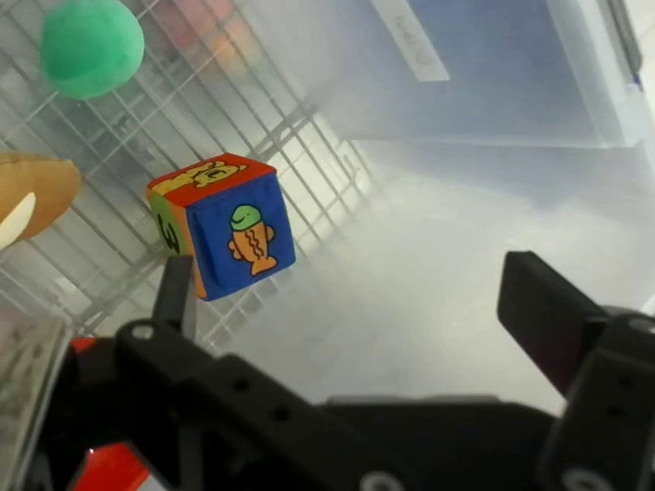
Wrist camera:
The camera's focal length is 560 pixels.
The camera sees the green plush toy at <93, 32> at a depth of three hundred thirty-one millimetres.
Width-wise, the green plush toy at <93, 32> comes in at sixty-four millimetres.
